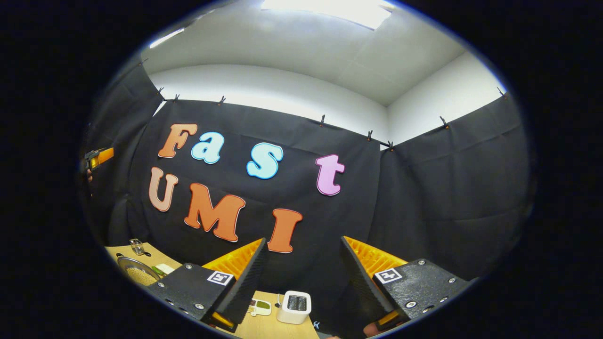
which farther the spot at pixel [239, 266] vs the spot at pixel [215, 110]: The spot at pixel [215, 110].
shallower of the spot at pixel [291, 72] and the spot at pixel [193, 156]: The spot at pixel [193, 156].
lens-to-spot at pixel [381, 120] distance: 2070 millimetres.
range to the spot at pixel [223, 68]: 1741 millimetres.
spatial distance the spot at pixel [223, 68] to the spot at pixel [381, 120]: 2895 millimetres.
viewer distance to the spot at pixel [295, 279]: 616 millimetres.
